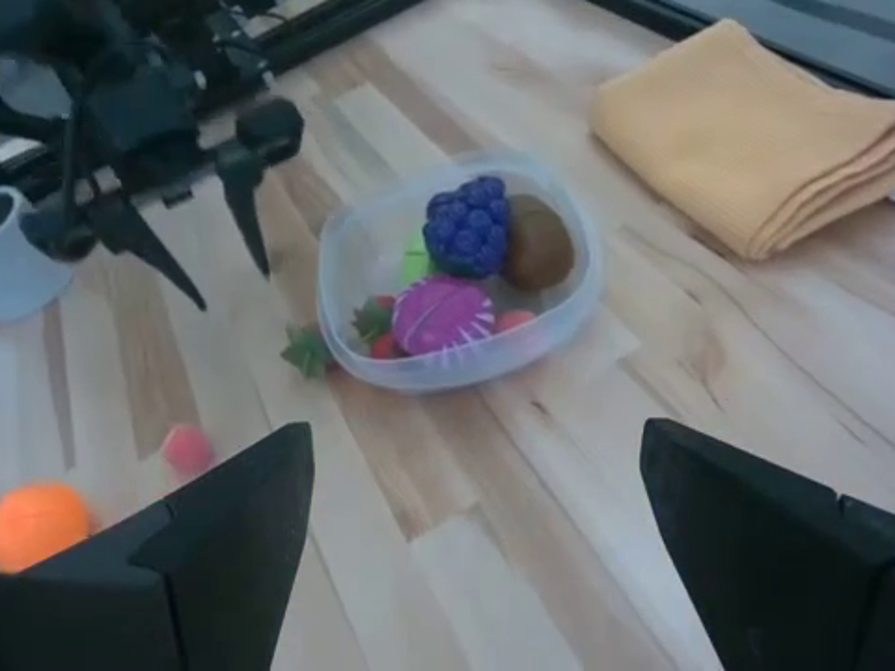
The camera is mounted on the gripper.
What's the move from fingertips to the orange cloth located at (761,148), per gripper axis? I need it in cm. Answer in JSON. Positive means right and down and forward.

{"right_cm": 20.7, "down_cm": -3.5, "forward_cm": 31.1}

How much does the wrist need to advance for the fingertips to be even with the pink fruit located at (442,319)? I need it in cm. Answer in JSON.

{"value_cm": 21.5}

